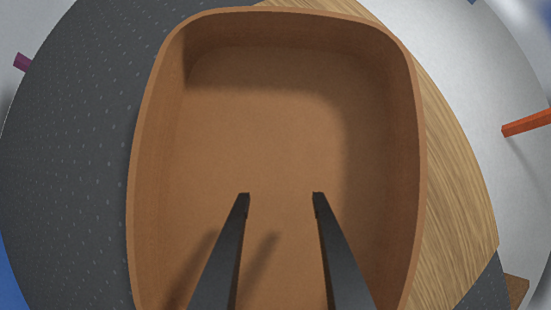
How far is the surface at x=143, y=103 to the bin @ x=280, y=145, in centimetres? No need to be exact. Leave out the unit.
11

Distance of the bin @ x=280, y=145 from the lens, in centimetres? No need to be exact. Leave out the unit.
16

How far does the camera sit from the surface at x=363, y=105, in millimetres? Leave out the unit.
166

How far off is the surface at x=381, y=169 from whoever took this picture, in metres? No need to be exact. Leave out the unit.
0.16

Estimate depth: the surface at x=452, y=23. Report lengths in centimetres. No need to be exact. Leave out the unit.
101

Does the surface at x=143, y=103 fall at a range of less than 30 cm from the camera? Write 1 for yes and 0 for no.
1

